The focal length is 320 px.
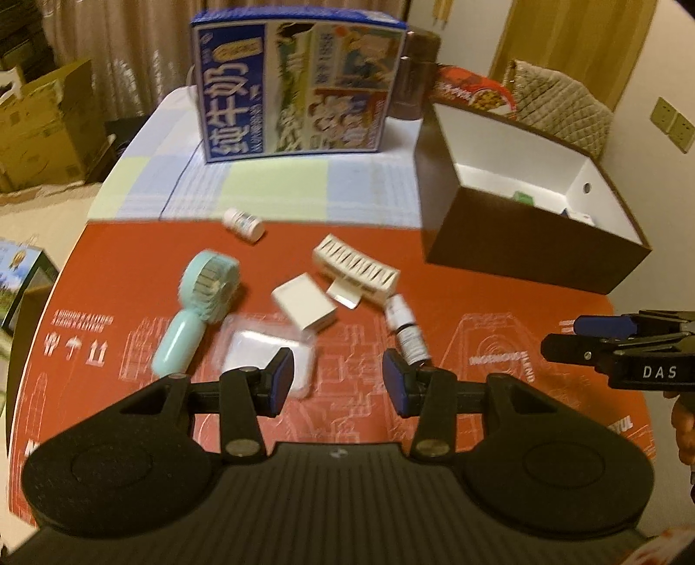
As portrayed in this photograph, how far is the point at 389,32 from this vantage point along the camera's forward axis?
0.333 m

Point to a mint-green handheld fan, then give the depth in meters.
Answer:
(198, 300), 0.262 meters

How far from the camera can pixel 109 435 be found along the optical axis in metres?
0.053

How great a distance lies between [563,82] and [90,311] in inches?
41.14

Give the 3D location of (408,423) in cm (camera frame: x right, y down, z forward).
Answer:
(6.2, 13.1, 26.5)

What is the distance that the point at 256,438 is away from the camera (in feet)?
0.214

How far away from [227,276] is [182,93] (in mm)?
570

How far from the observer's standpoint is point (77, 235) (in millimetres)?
645

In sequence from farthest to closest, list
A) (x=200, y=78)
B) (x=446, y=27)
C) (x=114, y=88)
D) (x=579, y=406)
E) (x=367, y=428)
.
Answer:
(x=114, y=88) > (x=446, y=27) > (x=200, y=78) > (x=579, y=406) > (x=367, y=428)

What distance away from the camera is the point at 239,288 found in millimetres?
330

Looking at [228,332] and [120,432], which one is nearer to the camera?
[120,432]

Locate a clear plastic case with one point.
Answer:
[265,348]

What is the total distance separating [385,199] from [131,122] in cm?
157.5

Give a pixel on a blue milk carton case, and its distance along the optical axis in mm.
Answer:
(300, 83), 375 mm

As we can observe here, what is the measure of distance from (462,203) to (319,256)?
0.153m

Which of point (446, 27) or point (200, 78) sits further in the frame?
point (446, 27)

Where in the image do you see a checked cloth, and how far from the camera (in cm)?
[274,183], 43.3 cm

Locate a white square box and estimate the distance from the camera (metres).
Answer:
(304, 304), 0.298 metres

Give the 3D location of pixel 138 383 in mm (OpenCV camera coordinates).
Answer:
(-187, 100, 250)

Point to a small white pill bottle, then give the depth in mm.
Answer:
[244, 224], 354 mm

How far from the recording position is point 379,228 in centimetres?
40.9

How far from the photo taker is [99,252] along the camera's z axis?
1.082ft

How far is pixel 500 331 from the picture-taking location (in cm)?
33.4
